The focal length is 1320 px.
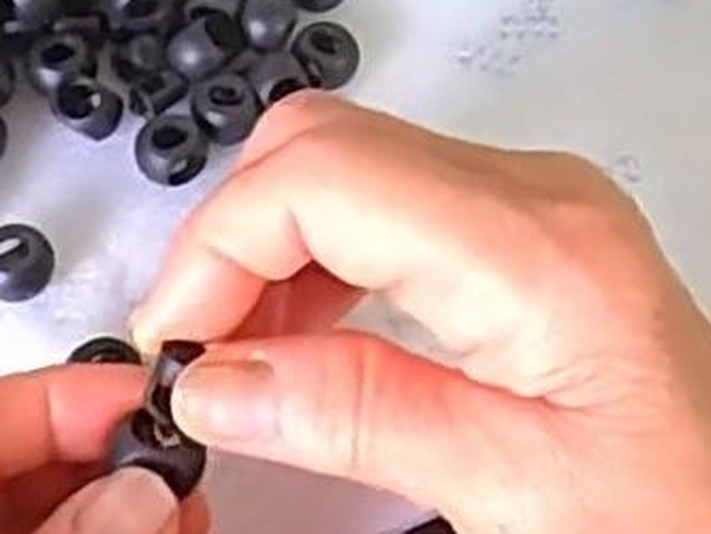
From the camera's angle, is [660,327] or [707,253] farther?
[707,253]

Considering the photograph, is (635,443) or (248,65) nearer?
(635,443)

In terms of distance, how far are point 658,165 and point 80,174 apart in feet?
0.478

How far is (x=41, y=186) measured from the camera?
0.320 metres

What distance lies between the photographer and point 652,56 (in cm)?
35.7

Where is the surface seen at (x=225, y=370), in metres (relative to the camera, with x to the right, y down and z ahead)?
(-0.022, 0.017, 0.226)

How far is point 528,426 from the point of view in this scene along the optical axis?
20.5cm

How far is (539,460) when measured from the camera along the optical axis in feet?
0.665

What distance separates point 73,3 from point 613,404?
19.7 cm

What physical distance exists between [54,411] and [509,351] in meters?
0.086

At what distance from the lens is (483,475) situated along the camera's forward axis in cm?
20.8

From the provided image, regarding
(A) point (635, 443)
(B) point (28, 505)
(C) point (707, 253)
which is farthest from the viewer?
(C) point (707, 253)

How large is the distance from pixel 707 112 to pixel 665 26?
28 millimetres

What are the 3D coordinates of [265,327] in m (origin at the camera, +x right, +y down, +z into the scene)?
(-0.017, 0.011, 0.254)

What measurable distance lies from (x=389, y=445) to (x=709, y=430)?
0.162 ft

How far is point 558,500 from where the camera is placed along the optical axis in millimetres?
202

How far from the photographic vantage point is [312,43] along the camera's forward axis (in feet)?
1.100

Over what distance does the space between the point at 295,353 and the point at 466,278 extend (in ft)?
0.125

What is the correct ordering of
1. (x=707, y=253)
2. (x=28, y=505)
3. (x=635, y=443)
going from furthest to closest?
1. (x=707, y=253)
2. (x=28, y=505)
3. (x=635, y=443)

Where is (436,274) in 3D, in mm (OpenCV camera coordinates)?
(13, 1, 208)

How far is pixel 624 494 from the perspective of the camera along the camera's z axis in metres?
0.203

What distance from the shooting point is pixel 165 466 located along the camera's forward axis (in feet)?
0.778
